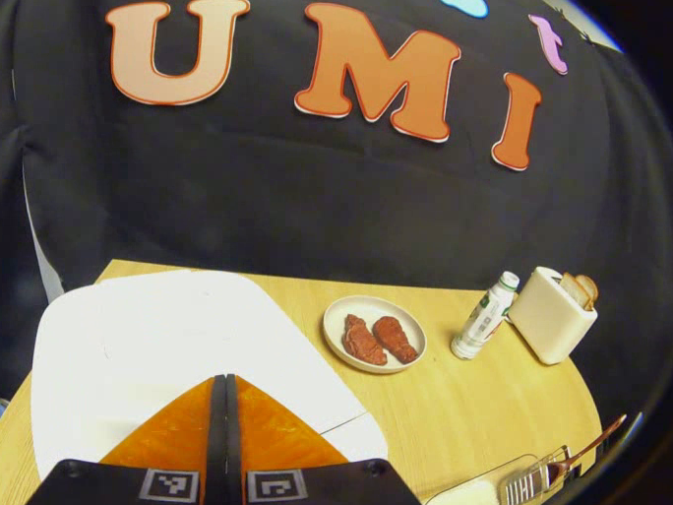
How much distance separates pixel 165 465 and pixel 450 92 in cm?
76.4

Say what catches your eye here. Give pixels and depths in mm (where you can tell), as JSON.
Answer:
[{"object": "small bottle", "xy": [484, 314], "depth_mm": 538}, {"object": "white rice cooker", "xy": [173, 339]}, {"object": "chopstick holder", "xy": [527, 485]}, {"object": "white toaster", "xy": [552, 314]}]

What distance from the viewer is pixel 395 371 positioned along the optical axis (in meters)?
0.479

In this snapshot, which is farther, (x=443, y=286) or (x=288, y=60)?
(x=443, y=286)

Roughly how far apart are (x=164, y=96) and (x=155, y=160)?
0.531 feet

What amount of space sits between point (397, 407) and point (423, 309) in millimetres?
326

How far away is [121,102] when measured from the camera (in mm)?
474

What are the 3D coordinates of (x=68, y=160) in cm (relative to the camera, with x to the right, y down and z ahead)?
(-60.0, -25.9, 50.5)

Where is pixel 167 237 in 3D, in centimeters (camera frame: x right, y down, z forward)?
(-39.3, -4.1, 66.1)

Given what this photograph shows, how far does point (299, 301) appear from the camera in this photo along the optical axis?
2.055 feet

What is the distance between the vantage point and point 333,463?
8.1 cm

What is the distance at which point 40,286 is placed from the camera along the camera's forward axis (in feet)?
1.975

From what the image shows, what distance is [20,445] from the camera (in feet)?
0.502

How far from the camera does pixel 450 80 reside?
1.860 ft

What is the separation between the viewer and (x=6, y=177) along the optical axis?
399 mm

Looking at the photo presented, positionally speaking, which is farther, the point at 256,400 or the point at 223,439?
the point at 256,400

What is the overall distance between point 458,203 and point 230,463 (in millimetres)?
761

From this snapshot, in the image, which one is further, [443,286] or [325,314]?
[443,286]
